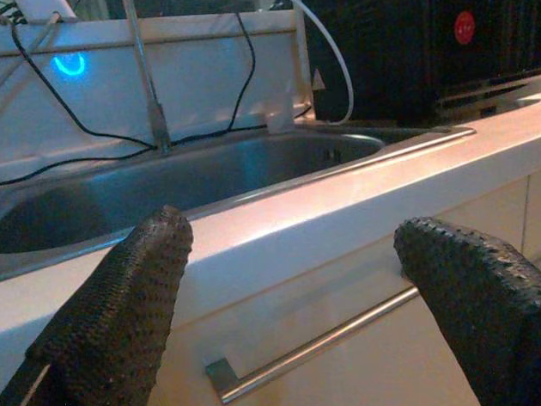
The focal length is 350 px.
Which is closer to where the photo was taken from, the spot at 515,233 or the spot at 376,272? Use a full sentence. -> Of the spot at 515,233 and the spot at 376,272, the one in front from the camera's view is the spot at 376,272.
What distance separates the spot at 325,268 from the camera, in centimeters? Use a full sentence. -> The camera is separated from the spot at 325,268 by 25.2 centimetres.
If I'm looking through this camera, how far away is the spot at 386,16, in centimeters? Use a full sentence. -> The camera sees the spot at 386,16 at a depth of 49.8 centimetres.
